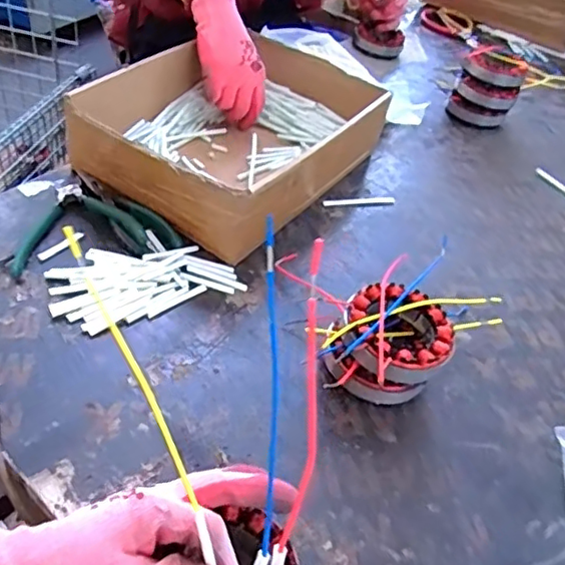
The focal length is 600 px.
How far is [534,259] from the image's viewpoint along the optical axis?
2.233 feet

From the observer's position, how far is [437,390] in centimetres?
52.4

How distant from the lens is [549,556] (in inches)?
17.25

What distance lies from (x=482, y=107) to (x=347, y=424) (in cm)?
57.0

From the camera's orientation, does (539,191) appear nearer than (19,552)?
No

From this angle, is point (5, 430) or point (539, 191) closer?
point (5, 430)

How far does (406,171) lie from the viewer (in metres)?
0.773

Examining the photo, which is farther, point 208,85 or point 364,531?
point 208,85

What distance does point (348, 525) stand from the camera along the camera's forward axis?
1.401 feet

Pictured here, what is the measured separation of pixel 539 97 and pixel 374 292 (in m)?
0.680

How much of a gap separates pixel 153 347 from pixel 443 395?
0.808ft

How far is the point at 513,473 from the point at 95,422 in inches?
12.55

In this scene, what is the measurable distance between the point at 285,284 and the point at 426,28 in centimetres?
78.4

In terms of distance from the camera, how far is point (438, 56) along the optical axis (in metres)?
1.063

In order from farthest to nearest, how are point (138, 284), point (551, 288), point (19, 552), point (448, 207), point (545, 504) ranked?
point (448, 207) → point (551, 288) → point (138, 284) → point (545, 504) → point (19, 552)

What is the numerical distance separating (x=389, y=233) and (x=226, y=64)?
0.902 ft

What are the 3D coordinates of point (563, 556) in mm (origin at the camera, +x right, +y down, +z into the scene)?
(192, 187, 440)

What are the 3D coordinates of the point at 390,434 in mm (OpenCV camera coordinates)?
(83, 118, 485)

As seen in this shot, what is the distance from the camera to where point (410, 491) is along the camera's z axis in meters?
0.454

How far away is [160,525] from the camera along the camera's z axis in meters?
0.329

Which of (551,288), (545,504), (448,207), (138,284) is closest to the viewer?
(545,504)

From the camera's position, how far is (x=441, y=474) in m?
0.467

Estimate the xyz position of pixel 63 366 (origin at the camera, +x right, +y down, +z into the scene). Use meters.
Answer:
(-0.175, 0.066, 0.468)
